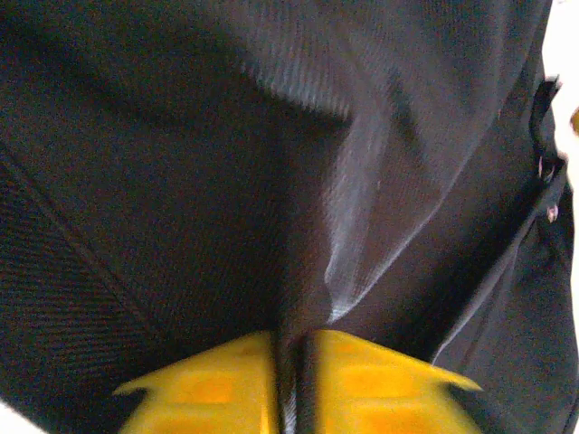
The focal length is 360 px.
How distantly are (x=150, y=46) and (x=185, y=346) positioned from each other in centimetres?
7.1

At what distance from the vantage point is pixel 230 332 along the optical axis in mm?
89

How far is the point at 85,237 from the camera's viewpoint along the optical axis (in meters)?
0.078

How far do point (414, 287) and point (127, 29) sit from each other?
14.2cm

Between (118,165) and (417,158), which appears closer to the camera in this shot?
(118,165)

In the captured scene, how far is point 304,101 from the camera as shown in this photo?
0.298ft

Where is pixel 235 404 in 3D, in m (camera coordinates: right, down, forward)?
(-0.009, 0.031, 0.059)

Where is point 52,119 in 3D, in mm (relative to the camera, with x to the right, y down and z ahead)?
(-51, -21, 75)

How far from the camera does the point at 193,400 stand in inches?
2.40

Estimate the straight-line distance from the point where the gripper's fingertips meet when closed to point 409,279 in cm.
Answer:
8.1

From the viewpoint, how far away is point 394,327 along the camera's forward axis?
0.149 meters

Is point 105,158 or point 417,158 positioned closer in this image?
point 105,158

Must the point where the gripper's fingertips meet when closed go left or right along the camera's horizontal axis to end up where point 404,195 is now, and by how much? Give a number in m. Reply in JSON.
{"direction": "right", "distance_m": 0.043}

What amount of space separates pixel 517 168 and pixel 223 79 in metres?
0.220

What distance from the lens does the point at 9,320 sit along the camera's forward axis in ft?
0.227

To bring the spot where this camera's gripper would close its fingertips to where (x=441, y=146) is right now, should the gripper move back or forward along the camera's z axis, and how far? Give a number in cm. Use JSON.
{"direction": "forward", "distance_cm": 5.8}

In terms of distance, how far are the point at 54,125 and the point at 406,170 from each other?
0.378 feet

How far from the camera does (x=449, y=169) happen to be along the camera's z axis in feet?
0.512

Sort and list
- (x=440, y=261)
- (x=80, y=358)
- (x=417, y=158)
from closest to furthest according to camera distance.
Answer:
(x=80, y=358) < (x=417, y=158) < (x=440, y=261)

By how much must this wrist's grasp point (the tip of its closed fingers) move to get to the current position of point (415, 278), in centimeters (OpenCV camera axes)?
(5.5, -0.7, 6.6)

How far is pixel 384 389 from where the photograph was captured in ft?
0.213

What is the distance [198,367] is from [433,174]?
0.392ft

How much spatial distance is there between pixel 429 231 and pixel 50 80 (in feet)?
0.507

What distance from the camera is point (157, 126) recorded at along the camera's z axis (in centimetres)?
8.5

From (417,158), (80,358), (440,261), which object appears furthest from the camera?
(440,261)

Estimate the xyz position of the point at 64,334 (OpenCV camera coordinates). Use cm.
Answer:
(-4.8, 2.5, 7.5)

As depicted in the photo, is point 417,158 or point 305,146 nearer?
point 305,146
